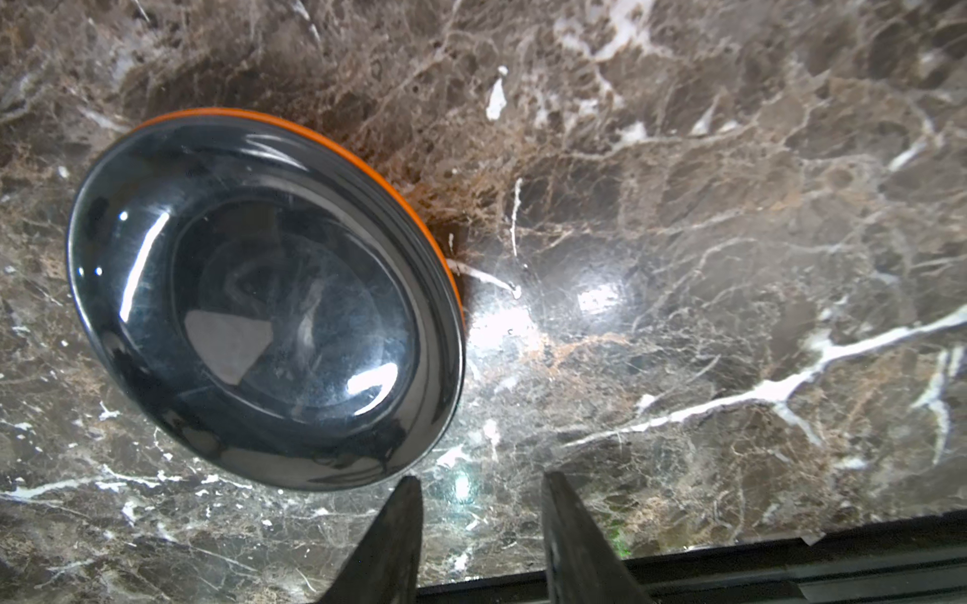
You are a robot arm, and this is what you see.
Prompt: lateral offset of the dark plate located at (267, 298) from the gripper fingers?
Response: 8.6 cm to the left

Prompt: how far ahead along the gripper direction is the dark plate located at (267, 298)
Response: 6.2 cm

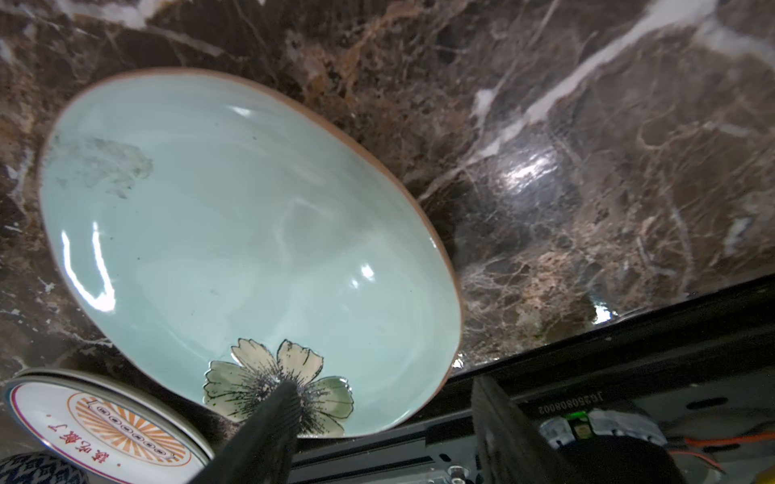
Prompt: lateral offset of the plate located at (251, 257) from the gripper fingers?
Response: 6.7 cm to the left

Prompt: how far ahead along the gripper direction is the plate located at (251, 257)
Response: 5.7 cm

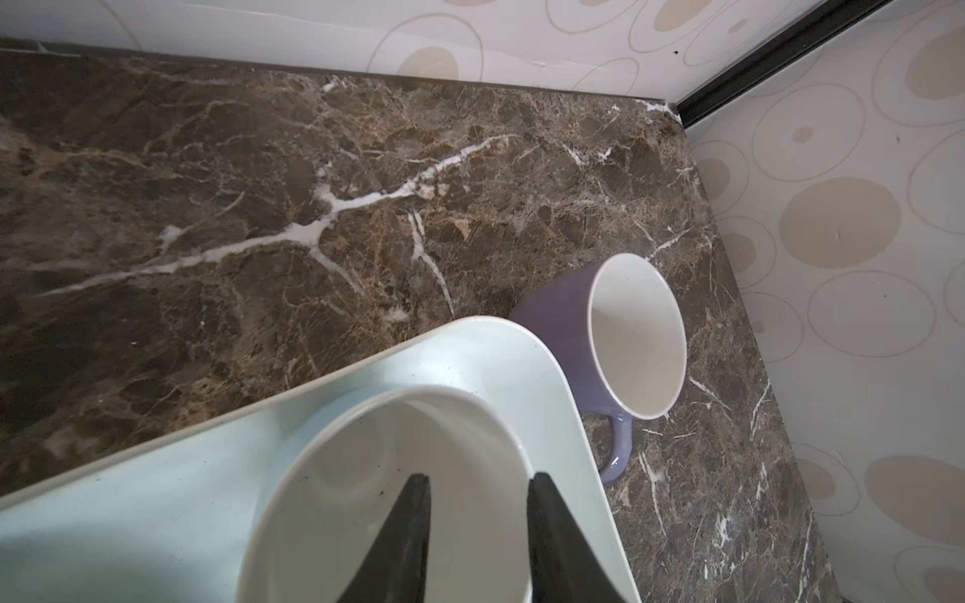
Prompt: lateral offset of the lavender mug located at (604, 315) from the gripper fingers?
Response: 9.4 cm to the right

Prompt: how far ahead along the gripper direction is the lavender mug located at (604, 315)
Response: 15.1 cm

